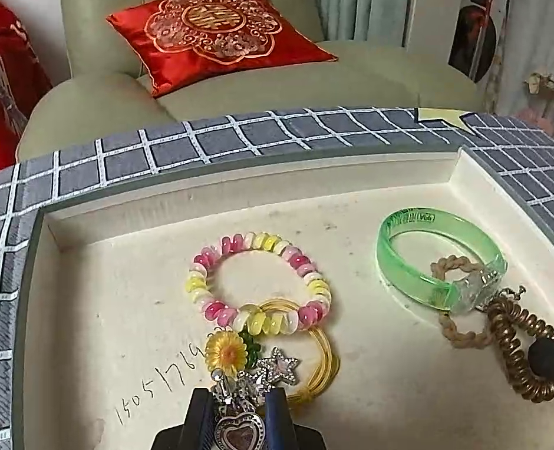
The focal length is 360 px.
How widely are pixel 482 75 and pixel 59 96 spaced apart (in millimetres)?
2084

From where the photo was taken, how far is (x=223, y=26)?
73.7 centimetres

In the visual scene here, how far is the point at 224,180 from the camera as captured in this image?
0.207m

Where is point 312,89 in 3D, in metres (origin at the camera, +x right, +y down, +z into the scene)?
(0.069, -0.257, 0.650)

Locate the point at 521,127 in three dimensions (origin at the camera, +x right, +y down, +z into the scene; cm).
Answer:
(36.0, -16.5, 43.9)

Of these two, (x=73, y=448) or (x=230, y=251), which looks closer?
(x=73, y=448)

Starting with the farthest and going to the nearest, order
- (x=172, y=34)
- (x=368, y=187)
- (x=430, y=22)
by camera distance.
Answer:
1. (x=430, y=22)
2. (x=172, y=34)
3. (x=368, y=187)

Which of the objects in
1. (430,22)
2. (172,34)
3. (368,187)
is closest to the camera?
(368,187)

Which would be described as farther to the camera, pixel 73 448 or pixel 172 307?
pixel 172 307

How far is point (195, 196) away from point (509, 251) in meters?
0.212

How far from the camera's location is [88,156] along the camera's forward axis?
27.6 cm

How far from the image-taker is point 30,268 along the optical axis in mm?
140

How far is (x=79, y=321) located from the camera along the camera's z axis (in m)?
0.153

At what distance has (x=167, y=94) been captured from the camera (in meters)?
0.677

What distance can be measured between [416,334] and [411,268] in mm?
32

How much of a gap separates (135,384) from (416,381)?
0.401ft

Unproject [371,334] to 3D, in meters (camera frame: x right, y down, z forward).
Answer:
(0.044, 0.049, 0.159)

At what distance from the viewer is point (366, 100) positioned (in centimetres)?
63.7

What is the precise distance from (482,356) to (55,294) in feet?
0.718

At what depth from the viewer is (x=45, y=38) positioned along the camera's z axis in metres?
1.073

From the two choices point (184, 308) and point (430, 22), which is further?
point (430, 22)

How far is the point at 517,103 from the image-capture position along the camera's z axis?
6.244ft

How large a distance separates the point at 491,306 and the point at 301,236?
0.112 meters
